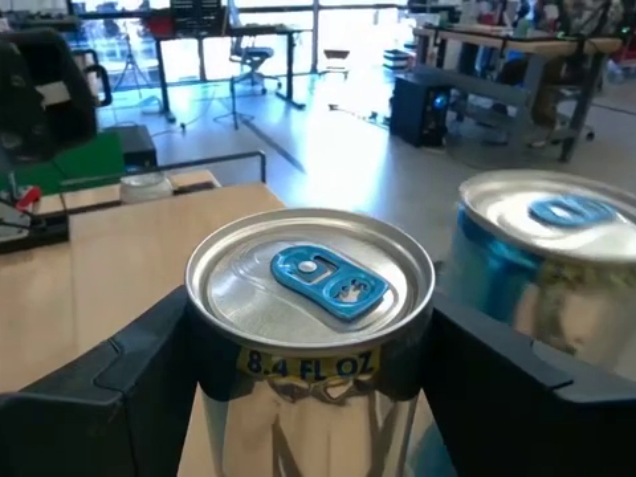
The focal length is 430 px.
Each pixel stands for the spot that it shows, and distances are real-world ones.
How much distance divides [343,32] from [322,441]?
524.6 cm

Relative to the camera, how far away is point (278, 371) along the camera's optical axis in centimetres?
7.8

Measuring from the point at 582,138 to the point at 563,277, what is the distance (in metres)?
4.276

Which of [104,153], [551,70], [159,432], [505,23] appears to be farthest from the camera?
[505,23]

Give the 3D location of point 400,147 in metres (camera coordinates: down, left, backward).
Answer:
(-0.729, -0.653, -3.538)

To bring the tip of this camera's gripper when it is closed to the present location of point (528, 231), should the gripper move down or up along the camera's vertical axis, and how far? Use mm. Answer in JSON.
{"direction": "up", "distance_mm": 20}

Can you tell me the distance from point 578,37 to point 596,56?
0.203m

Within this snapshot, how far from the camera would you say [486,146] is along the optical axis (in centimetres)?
348.2

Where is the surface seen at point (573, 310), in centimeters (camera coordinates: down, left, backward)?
(1.9, -6.5, -11.7)

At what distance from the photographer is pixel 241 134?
371.2 cm

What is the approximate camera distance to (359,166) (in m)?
3.155

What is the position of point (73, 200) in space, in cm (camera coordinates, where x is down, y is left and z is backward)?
(-6.7, 43.1, -71.9)

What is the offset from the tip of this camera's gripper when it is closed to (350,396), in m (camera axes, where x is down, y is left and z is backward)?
(0.012, -0.007, 0.028)

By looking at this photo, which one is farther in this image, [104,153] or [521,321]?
[104,153]

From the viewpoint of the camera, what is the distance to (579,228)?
4.84 inches

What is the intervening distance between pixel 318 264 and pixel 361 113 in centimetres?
427.5

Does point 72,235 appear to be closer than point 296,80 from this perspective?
Yes

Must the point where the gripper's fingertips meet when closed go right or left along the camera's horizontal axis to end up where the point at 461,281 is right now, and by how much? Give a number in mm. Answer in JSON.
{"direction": "right", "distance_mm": 43}

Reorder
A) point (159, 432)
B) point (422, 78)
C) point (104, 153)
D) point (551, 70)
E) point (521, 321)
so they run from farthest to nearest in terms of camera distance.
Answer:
1. point (422, 78)
2. point (551, 70)
3. point (104, 153)
4. point (521, 321)
5. point (159, 432)

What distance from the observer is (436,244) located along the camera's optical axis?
2285 mm

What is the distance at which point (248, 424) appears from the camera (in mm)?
85

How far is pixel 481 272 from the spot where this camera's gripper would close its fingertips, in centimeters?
4.8

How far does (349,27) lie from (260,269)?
522.2 centimetres

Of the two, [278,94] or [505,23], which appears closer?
[505,23]

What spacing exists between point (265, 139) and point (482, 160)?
1.699 metres

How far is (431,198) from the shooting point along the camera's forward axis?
9.025 feet

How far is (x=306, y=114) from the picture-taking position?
4267 mm
